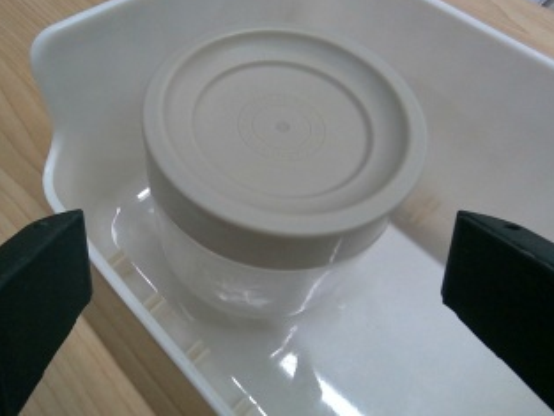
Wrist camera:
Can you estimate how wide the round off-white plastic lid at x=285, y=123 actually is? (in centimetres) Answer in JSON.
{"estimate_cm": 7.4}
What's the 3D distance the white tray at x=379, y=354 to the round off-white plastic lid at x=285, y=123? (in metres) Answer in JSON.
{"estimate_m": 0.109}
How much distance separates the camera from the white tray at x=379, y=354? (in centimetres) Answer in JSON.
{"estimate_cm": 15.9}
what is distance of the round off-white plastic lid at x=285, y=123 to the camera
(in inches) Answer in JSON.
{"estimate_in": 4.3}
